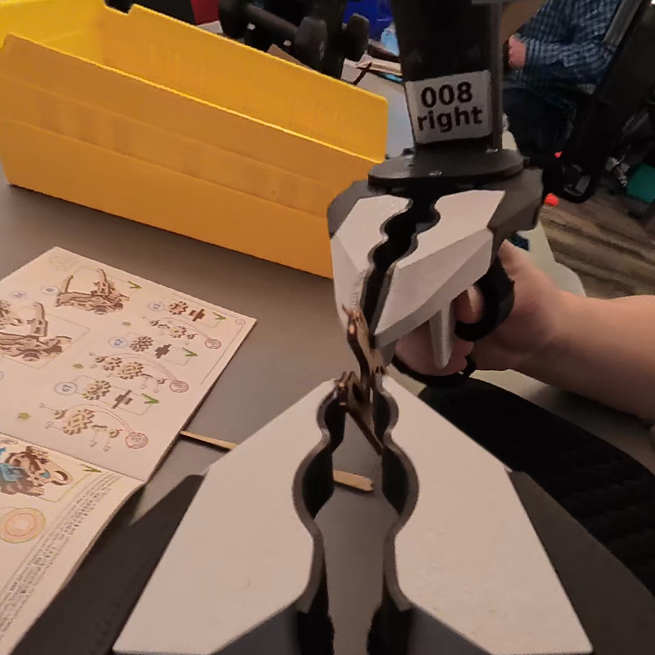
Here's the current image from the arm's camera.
1. What's the distance to the surface at (467, 53) from the camera position?
That's 238 millimetres.
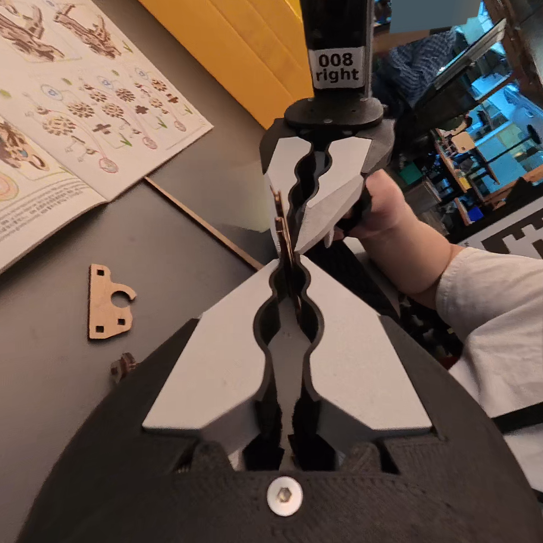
2. What's the distance to the yellow panel at (207, 6) from the camera position?
That's 297 millimetres.
